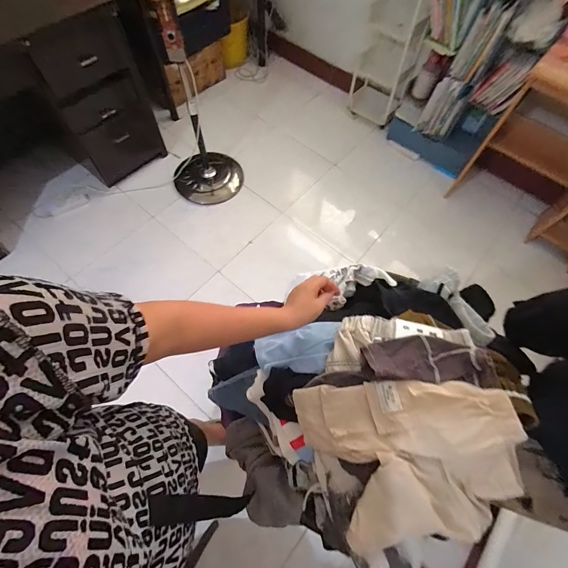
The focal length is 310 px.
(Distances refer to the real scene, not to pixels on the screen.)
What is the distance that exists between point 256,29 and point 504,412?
230.2 cm

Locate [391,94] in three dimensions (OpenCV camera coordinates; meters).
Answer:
(0.625, -1.102, 1.770)

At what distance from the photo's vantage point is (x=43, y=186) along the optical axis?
155.7 centimetres

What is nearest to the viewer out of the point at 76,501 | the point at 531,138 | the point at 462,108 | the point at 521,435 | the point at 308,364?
the point at 76,501

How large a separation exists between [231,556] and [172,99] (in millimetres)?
2478

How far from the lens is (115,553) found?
0.735ft

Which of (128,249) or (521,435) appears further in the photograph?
(128,249)

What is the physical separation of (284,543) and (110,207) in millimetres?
1699

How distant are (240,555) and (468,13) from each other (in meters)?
2.268

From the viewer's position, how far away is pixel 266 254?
5.273 ft

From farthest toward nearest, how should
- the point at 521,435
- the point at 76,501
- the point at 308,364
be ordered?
the point at 308,364, the point at 521,435, the point at 76,501

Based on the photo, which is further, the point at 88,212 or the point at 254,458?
the point at 88,212

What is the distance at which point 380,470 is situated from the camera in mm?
487

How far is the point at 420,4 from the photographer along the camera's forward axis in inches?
54.97

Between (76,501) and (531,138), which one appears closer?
(76,501)

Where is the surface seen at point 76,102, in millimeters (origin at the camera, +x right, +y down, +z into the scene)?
(-772, -677, 1146)

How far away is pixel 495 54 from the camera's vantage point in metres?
1.333

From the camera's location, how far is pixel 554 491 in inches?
26.87

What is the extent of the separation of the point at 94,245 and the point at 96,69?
0.830 metres

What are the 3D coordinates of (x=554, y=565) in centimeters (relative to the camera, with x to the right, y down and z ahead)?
(73.5, 76.5, 82.6)

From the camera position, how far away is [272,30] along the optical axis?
1893 millimetres

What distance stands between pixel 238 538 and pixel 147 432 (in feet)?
2.980

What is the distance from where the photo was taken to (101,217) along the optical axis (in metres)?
1.634
